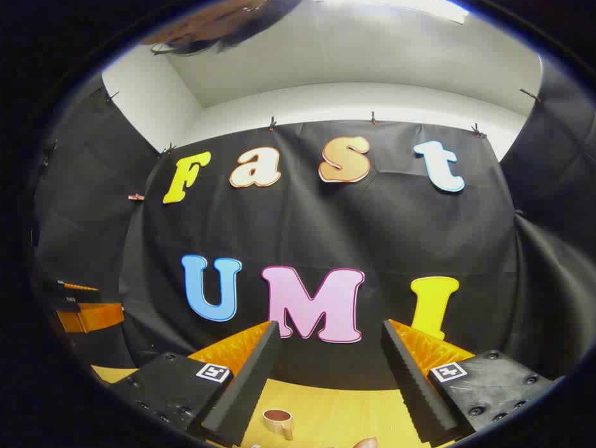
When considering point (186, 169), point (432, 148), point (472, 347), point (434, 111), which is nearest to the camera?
point (472, 347)

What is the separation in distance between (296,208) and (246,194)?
24.1 centimetres

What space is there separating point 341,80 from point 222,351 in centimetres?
271.5

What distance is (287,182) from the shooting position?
82.1 centimetres

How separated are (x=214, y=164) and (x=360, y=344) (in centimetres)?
108.9

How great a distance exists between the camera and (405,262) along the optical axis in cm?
58.4

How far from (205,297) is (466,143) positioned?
144.3 centimetres

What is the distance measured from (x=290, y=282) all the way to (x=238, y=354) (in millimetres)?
596

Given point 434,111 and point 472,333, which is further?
point 434,111

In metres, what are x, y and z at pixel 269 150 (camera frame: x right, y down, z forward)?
(-0.142, -0.389, 0.906)

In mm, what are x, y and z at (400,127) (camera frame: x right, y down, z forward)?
(486, -554, 818)

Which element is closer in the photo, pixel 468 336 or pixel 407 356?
pixel 407 356

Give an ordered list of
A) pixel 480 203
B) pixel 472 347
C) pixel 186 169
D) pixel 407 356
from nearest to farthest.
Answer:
pixel 407 356 → pixel 472 347 → pixel 480 203 → pixel 186 169

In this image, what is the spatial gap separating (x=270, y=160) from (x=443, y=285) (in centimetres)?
88.9

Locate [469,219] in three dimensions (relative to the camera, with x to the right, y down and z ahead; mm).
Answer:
(625, -28, 557)

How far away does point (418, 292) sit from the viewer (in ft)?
1.759

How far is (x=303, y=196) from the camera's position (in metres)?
0.781

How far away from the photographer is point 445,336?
17.76 inches

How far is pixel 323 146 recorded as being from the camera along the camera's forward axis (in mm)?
860

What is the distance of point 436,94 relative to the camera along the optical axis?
1.486 m

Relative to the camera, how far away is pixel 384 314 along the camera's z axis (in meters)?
0.551

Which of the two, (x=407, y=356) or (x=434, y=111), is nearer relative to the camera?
(x=407, y=356)

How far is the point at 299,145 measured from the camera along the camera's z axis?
2.940ft
